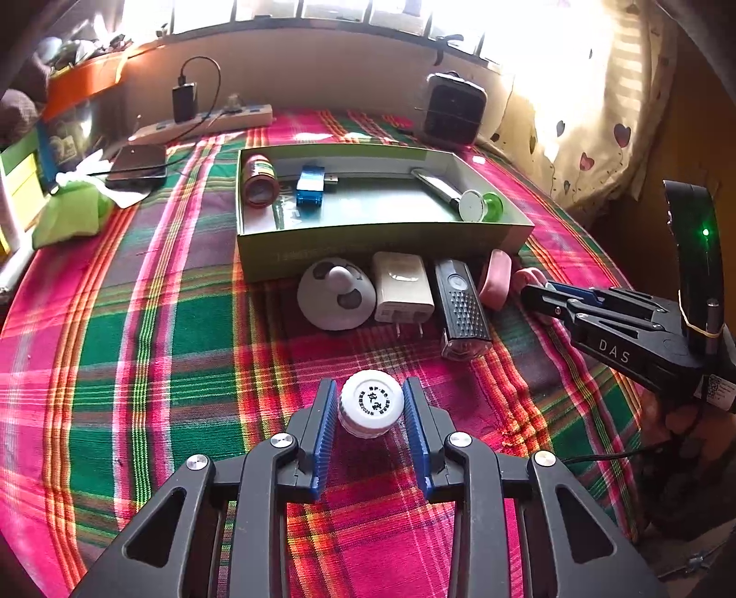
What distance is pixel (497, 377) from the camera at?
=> 15.2 cm
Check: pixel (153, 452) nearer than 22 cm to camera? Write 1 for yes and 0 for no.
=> 1
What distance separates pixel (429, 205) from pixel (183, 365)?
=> 24.6 cm
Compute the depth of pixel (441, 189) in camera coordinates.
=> 26.6 cm
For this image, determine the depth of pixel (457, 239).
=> 19.4 cm
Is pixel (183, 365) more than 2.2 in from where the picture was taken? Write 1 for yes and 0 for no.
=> 1
